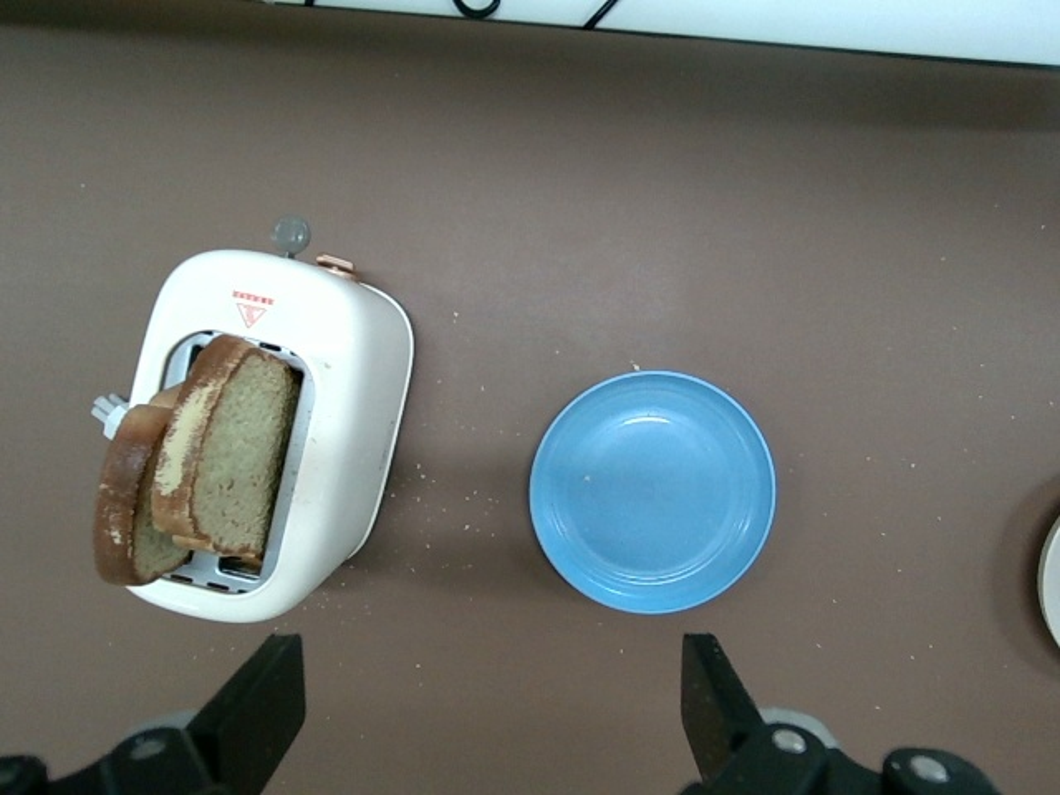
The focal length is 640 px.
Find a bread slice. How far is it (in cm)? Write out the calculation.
Location: (222, 451)
Edge pixels: (201, 546), (248, 343)
Span in the image = sqrt((248 - 201)^2 + (546 - 343)^2) = 208 px
Physical span: about 10.1 cm
Distance = focal length * physical span / span in the image = 640 * 10.1 / 208 = 31.1 cm
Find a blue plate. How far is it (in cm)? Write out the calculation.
Location: (653, 481)
Edge pixels: (530, 492), (774, 492)
Span in the image = 774 - 530 = 244 px
Physical span: about 19.8 cm
Distance = focal length * physical span / span in the image = 640 * 19.8 / 244 = 51.9 cm
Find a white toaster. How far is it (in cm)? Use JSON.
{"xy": [343, 335], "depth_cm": 37.2}
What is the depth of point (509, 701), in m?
0.550
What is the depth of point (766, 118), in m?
0.524
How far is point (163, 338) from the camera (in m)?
0.369
